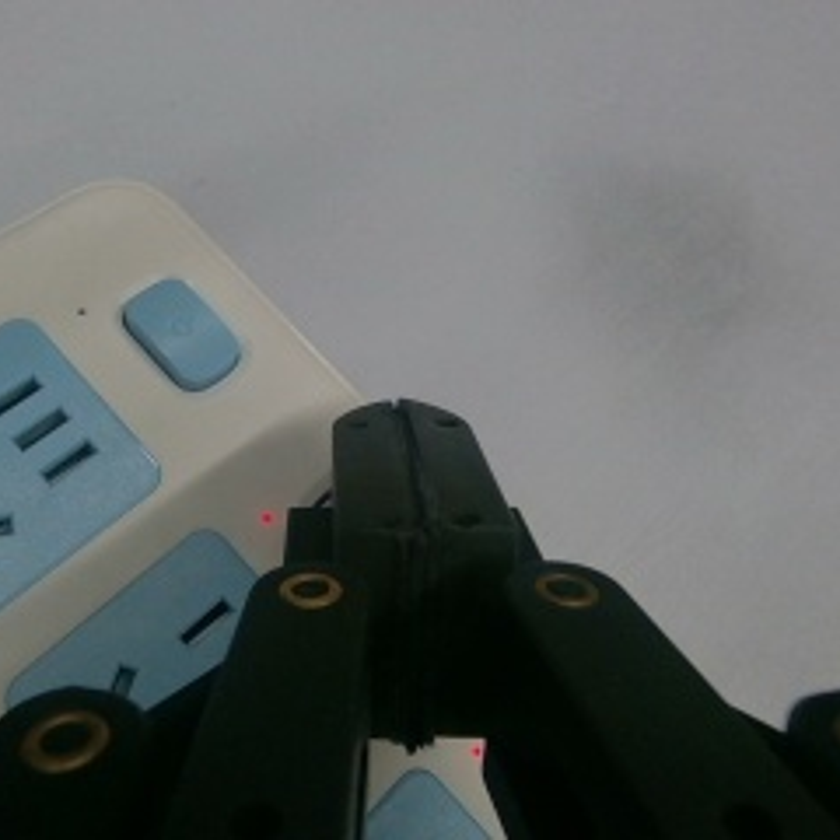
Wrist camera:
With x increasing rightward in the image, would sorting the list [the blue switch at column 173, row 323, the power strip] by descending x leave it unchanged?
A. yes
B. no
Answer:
A
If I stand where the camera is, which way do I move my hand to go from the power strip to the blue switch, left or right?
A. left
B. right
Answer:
B
